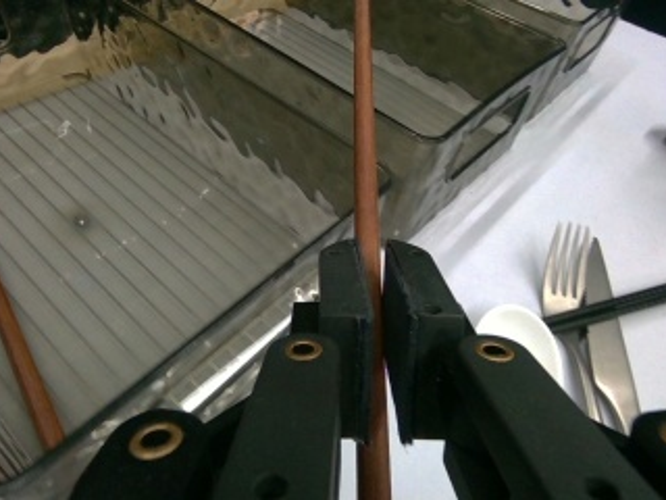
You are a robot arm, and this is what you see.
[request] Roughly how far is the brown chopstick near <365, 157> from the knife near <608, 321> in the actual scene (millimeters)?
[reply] 185 mm
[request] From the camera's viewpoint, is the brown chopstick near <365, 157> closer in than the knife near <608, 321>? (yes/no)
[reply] yes
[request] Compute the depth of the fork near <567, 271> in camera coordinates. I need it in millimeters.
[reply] 253 mm
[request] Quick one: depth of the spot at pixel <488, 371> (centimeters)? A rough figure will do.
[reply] 6 cm
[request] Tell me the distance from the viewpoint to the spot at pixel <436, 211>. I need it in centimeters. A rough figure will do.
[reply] 26 cm
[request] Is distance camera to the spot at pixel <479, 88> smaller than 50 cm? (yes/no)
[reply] yes
